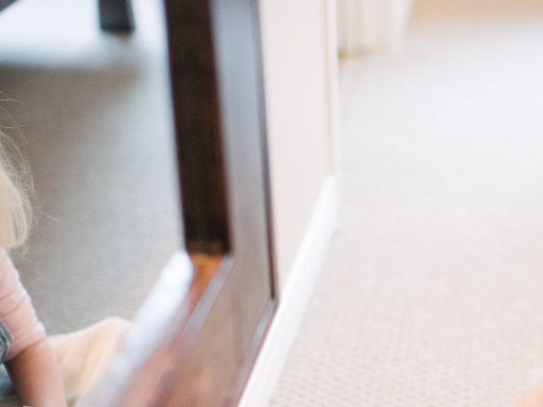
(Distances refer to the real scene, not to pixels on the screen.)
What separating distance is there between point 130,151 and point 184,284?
0.18m

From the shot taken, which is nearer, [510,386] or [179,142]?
[179,142]

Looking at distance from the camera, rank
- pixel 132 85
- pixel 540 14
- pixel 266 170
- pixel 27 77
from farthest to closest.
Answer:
pixel 540 14 > pixel 266 170 > pixel 132 85 > pixel 27 77

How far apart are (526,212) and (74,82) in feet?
3.84

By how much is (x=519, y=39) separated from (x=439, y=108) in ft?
1.95

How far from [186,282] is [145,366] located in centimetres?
15

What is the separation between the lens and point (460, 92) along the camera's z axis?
2323 mm

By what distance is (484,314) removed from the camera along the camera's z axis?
1.45m

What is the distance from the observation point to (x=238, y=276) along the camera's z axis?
1.14 metres

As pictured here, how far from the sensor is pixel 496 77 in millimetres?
2408

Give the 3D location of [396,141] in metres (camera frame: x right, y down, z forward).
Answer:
(0.30, -0.15, 2.08)

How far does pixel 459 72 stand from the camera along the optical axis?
2452mm

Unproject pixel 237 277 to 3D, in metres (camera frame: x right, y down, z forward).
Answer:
(-0.04, 0.10, 1.14)

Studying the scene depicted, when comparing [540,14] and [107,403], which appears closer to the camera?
[107,403]

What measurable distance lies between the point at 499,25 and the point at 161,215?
2024mm

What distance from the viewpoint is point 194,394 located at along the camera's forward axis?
1015mm

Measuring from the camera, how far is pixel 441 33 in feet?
9.00

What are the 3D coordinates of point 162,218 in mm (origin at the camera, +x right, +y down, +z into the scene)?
(-128, 18, 1046)

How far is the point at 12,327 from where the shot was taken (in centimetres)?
82

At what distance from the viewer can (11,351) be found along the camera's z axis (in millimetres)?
825

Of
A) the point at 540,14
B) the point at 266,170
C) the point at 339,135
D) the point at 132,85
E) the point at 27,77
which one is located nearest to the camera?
the point at 27,77

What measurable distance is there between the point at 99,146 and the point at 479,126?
4.63 ft

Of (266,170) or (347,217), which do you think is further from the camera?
(347,217)
